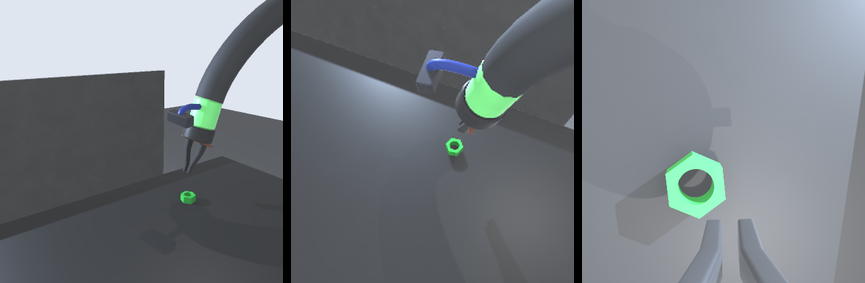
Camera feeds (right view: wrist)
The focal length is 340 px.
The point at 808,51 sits 21 cm from the camera.
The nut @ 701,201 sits 20 cm from the camera.
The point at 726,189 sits 21 cm from the camera.
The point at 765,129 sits 21 cm from the camera.
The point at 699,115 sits 20 cm from the camera.
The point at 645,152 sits 20 cm from the camera.
